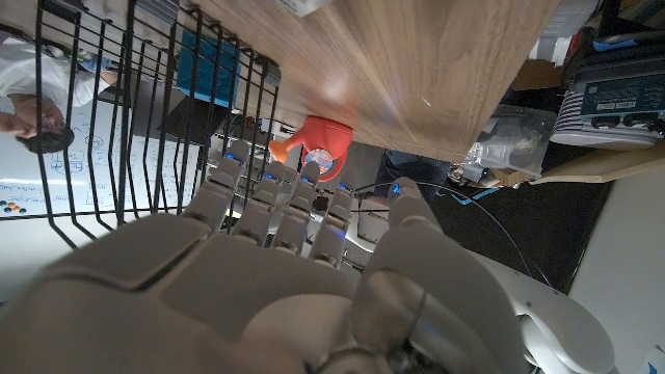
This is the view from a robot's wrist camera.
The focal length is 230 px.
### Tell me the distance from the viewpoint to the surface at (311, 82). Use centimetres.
30.7 cm

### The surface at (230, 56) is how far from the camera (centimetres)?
22.5 cm

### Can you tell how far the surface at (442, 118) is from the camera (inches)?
12.4 in

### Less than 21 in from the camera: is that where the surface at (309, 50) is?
yep

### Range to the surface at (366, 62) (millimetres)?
208 mm

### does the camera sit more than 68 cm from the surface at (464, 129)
nope

